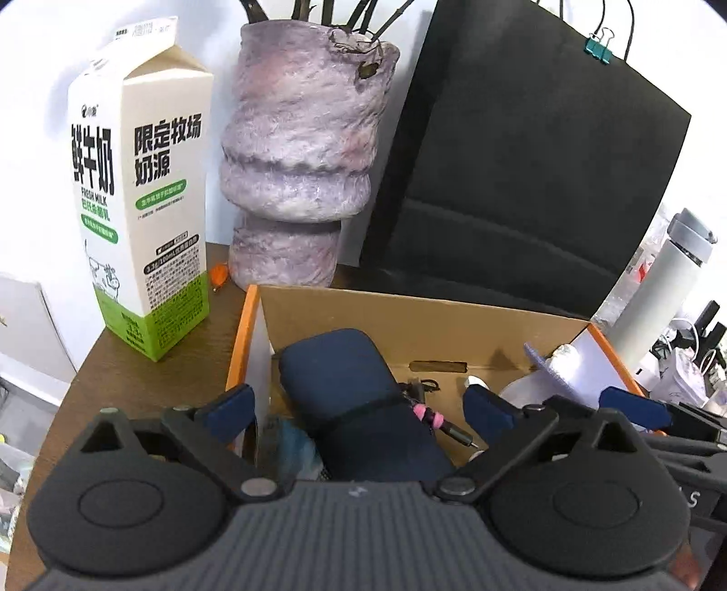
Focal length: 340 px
purple vase in view: True.
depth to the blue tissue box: Not visible.
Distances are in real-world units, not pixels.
pixel (596, 79) ↔ pixel (290, 47) distance: 0.237 m.
measured depth of the milk carton: 0.161 m.
the open cardboard box at (409, 318) z-depth: 0.249 m.
spatial distance the navy case at (355, 400) to pixel (450, 59): 0.231 m.
